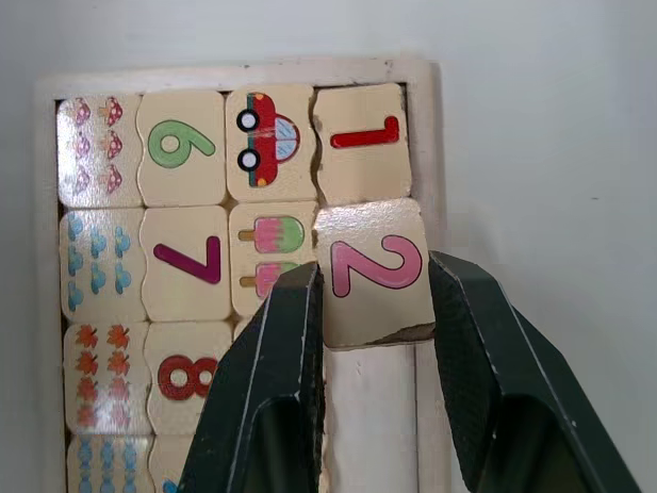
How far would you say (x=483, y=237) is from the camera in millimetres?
127

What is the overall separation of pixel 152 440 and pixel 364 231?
3.77 inches

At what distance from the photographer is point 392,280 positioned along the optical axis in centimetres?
9.3

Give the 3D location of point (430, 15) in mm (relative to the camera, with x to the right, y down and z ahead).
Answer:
(31, -71, 127)

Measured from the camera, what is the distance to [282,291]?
0.083 meters

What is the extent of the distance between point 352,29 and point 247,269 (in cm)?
8.1

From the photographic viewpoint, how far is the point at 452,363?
0.270 ft

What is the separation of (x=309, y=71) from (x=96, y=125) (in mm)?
68

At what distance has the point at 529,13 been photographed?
12.5cm

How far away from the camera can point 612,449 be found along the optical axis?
54 mm

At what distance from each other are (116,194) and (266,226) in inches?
1.89

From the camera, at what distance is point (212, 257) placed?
0.127 metres

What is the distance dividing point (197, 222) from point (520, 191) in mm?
99

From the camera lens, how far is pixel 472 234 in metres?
0.127

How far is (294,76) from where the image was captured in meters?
0.127

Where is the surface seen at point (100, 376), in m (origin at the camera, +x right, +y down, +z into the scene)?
(-0.071, 0.041, 0.130)

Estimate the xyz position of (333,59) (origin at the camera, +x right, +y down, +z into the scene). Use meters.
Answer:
(0.002, -0.057, 0.127)

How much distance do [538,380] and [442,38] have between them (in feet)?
0.349
